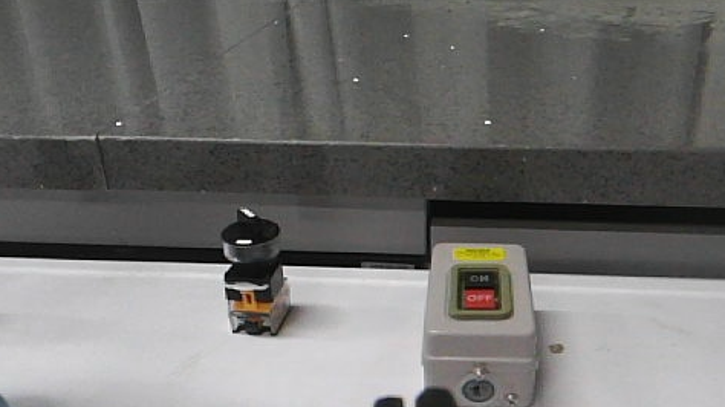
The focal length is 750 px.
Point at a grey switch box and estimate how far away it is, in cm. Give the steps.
Position in the image: (481, 328)
Opposite edges: (424, 326), (534, 326)
Apparent size = 534 - 424 = 110 px
True size ~ 5.6 cm
Distance from the camera = focal length * true size / apparent size = 750 * 5.6 / 110 = 38.2 cm
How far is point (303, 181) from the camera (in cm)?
50.7
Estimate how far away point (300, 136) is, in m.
0.510
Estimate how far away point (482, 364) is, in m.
0.380
